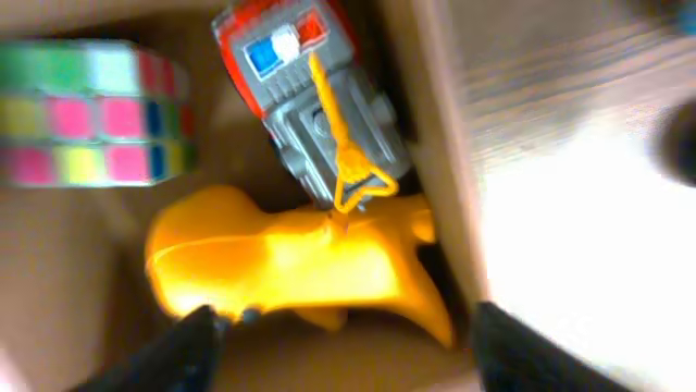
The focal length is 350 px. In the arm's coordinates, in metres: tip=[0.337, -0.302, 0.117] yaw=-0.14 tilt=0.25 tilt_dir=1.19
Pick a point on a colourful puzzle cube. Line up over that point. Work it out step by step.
Colourful puzzle cube: at (92, 114)
Where the gripper would land: (339, 245)
Error right in the image ≈ -0.102 m
Error up in the image ≈ 0.055 m
Image right, in the arm's axes = (cos(yaw), sin(yaw)) = (cos(-0.14), sin(-0.14)) = (0.990, -0.140)
Image up, in the arm's axes = (-sin(yaw), cos(yaw)) = (0.140, 0.990)
Move = error right × image right + error up × image up = -0.102 × (0.990, -0.140) + 0.055 × (0.140, 0.990) = (-0.093, 0.069) m
Goal = tip + move = (0.337, -0.302) + (-0.093, 0.069) = (0.244, -0.233) m
Length of the move = √((-0.093)² + 0.069²) = 0.116 m
Lined up to begin with (within 0.02 m)? 0.116 ≥ 0.02, so no
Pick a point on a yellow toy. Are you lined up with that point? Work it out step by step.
Yellow toy: at (289, 267)
Where the gripper would land: (339, 245)
Error right in the image ≈ -0.023 m
Error up in the image ≈ -0.010 m
Image right, in the arm's axes = (cos(yaw), sin(yaw)) = (cos(-0.14), sin(-0.14)) = (0.990, -0.140)
Image up, in the arm's axes = (-sin(yaw), cos(yaw)) = (0.140, 0.990)
Move = error right × image right + error up × image up = -0.023 × (0.990, -0.140) + (-0.010) × (0.140, 0.990) = (-0.024, -0.007) m
Goal = tip + move = (0.337, -0.302) + (-0.024, -0.007) = (0.313, -0.309) m
Length of the move = √((-0.024)² + (-0.007)²) = 0.025 m
Lined up (within 0.02 m)? 0.025 ≥ 0.02, so no
